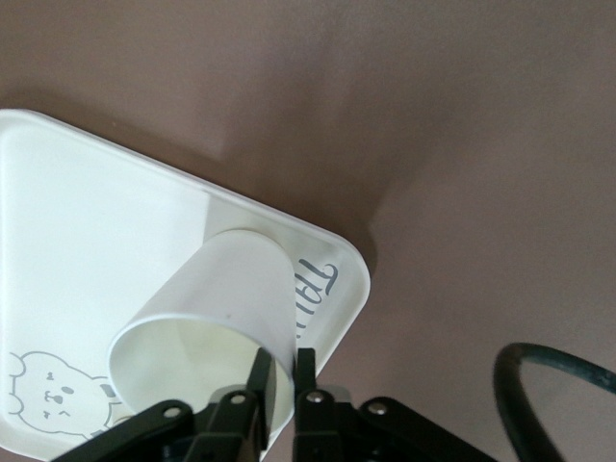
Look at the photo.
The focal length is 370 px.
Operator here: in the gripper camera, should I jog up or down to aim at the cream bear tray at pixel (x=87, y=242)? Up
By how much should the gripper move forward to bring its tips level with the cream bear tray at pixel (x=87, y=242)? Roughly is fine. ~6 cm
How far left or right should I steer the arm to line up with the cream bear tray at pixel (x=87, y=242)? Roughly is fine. Left: 12 cm
